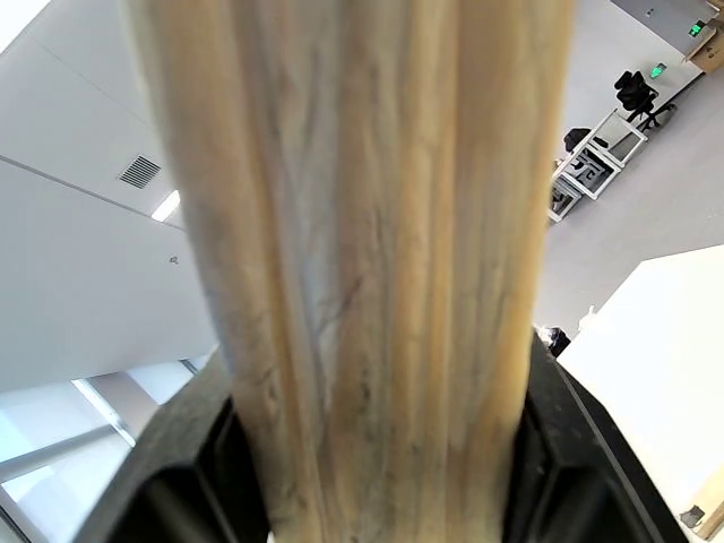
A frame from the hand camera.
Question: Depth check: which is nearer the camera, point (x=698, y=412) or point (x=339, y=520)?
Answer: point (x=339, y=520)

Question: Can you tell how far point (x=310, y=471) is from the camera? [mm] Number only.
Answer: 63

Question: Range to point (x=268, y=518)? [mm] Number only.
Answer: 68

Question: Point (x=190, y=384) and point (x=698, y=412): distance? [mm] Number only.
Answer: 497

Question: depth of point (x=240, y=427)
[mm] Number only.
Answer: 60

Question: What is the depth value of point (x=315, y=152)? [mm] Number only.
Answer: 45

